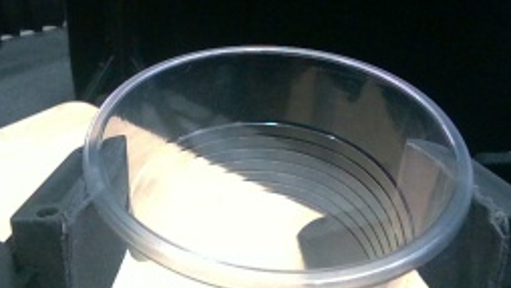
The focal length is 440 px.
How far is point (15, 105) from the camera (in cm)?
173.6
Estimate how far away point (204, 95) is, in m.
0.117
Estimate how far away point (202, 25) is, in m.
1.319
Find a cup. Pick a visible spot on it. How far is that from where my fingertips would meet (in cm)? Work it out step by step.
Where the fingertips would meet: pixel (260, 184), depth ≈ 11.4 cm
Cup: pixel (298, 176), depth ≈ 14.1 cm
Ahead = object depth − fingertip depth = 14.1 − 11.4 = 2.7 cm
Right of the fingertips ≈ 1.5 cm
Down from the fingertips ≈ -0.1 cm
Total distance = √(ahead² + right² + down²) = √(2.7² + 1.5² + (-0.1)²) = 3.1 cm
